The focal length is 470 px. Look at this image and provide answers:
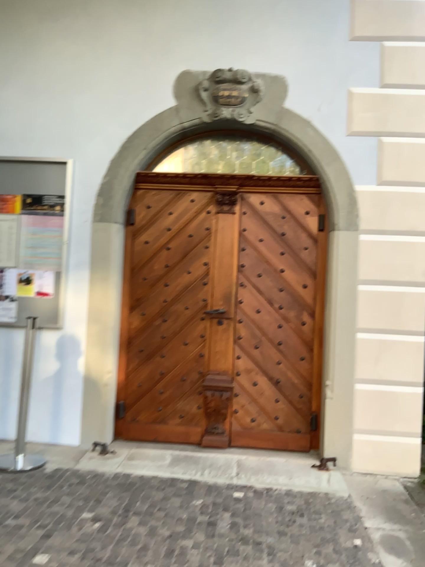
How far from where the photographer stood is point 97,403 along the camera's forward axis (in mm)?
3756

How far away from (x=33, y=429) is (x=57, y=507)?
973 mm

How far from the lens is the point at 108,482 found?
322 cm

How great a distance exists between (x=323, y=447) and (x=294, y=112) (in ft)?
8.45

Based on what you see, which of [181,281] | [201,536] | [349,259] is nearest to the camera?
[201,536]

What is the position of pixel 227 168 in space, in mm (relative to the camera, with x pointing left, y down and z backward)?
(-137, -907, -3955)

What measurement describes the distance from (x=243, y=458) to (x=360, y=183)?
2302 mm

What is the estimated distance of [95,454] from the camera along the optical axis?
3662 millimetres

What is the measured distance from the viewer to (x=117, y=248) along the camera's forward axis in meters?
3.78

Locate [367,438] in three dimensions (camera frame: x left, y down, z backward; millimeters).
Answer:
(-1162, 1202, -3541)

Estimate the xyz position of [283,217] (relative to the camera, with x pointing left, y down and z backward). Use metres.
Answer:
(-0.58, -0.49, -3.83)

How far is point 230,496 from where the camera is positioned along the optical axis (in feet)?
10.3

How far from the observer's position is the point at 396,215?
11.8 feet

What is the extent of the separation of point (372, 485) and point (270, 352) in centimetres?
120

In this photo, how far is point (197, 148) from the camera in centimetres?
395

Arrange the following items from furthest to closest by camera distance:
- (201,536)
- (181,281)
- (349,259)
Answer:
(181,281) > (349,259) > (201,536)

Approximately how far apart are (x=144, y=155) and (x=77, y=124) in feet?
1.94

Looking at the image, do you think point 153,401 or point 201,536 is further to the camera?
point 153,401

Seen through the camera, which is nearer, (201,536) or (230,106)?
(201,536)

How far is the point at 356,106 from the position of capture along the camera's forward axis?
369cm

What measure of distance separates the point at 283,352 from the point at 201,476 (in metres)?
1.12

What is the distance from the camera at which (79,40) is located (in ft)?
12.6
